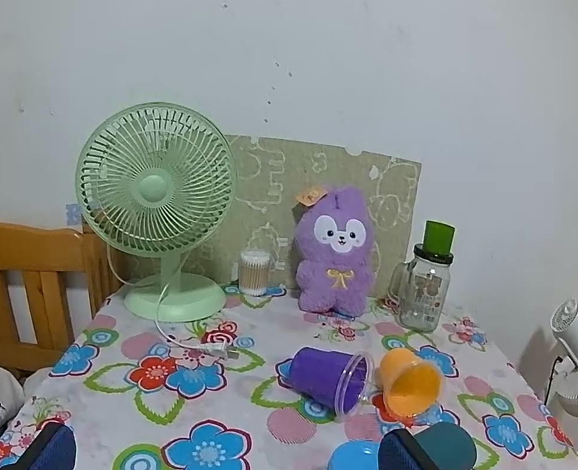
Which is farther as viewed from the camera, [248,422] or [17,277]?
[17,277]

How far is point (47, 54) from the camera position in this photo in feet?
1.82

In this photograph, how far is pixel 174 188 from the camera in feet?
1.47

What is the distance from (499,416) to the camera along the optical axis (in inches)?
15.39

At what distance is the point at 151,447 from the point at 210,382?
12.3 centimetres

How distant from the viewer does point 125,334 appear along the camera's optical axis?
0.48 metres

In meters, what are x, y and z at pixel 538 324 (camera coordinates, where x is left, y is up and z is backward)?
(-0.688, -0.185, -0.806)

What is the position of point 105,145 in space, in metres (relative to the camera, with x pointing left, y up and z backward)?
(0.229, 0.127, -0.426)

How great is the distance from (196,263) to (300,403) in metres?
0.39

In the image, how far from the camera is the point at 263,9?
0.59 meters

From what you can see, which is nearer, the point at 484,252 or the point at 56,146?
the point at 56,146

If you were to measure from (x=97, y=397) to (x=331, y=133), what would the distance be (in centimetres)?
57.0

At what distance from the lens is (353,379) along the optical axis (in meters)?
0.40

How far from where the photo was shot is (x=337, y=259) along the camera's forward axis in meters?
0.61

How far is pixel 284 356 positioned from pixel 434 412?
0.22 m

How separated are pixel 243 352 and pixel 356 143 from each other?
429mm

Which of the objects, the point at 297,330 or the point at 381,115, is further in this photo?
the point at 381,115

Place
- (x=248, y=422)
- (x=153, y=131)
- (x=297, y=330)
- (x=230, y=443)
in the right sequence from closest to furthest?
(x=230, y=443) < (x=248, y=422) < (x=153, y=131) < (x=297, y=330)

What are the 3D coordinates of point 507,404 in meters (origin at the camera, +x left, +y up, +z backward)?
(-0.326, -0.213, -0.417)

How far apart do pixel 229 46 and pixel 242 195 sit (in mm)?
286

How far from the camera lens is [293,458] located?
0.30m

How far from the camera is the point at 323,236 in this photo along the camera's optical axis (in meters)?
0.62

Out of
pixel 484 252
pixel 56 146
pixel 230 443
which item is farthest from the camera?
pixel 484 252
